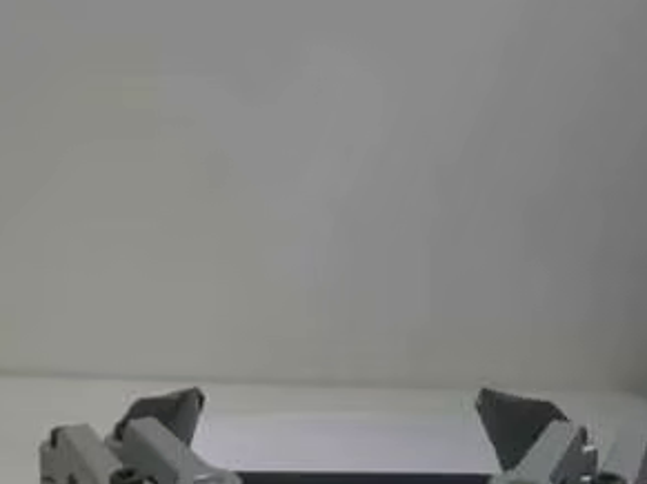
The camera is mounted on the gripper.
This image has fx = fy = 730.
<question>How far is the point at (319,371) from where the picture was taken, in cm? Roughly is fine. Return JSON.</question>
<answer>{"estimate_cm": 65}</answer>
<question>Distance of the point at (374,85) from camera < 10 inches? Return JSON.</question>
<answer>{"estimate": false}</answer>
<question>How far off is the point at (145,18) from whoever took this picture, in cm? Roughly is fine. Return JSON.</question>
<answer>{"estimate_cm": 60}</answer>
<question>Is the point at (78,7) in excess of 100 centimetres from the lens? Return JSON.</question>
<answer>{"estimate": false}</answer>
